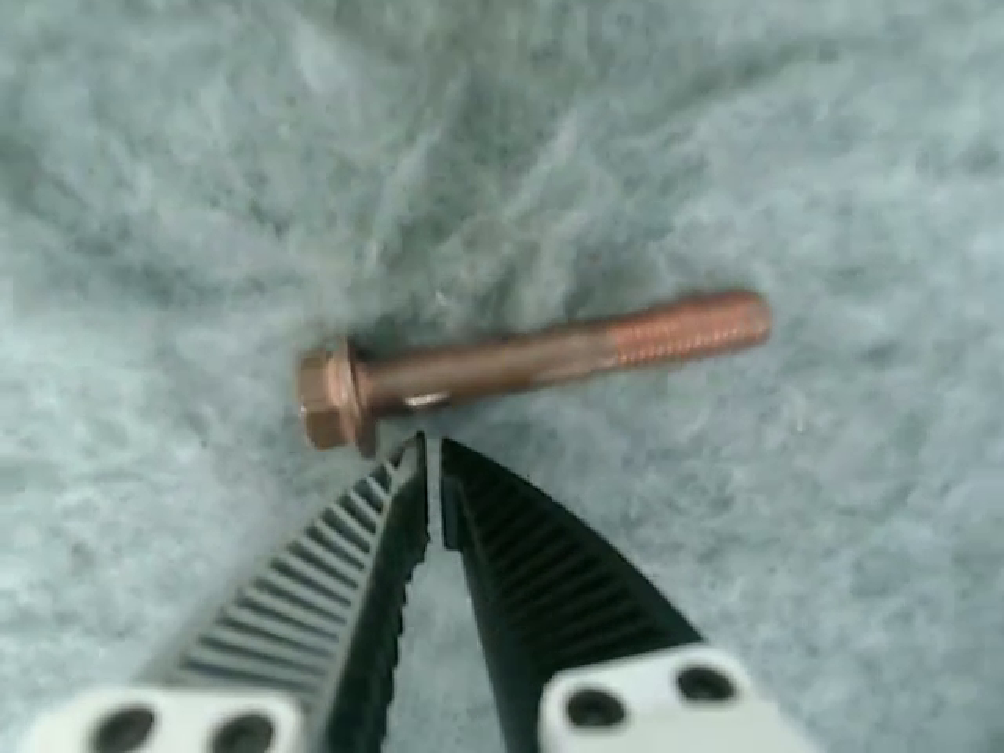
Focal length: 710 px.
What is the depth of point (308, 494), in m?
0.124
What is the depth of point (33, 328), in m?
0.114
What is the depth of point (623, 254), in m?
0.112
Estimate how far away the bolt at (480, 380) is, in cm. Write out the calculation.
Physical span ≈ 7.3 cm
Opposite edges: (298, 403), (745, 349)
Apparent span = sqrt((745 - 298)^2 + (403 - 349)^2) = 450 px
Distance = focal length * physical span / apparent span = 710 * 7.3 / 450 = 11.5 cm
